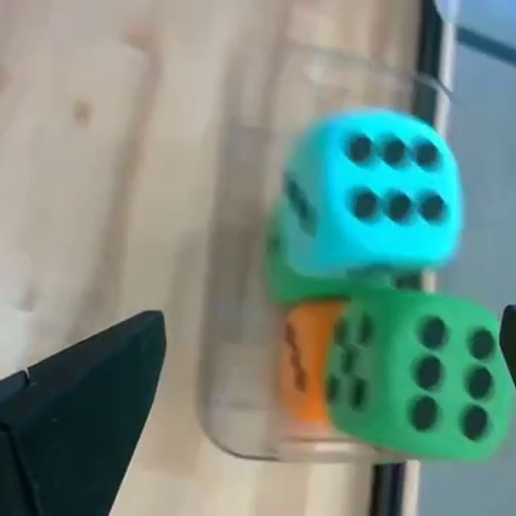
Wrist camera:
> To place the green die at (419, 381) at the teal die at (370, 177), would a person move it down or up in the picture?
up
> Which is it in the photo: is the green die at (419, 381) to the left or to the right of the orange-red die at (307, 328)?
right
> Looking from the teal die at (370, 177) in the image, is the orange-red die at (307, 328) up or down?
down
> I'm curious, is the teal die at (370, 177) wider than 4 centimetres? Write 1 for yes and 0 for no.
1
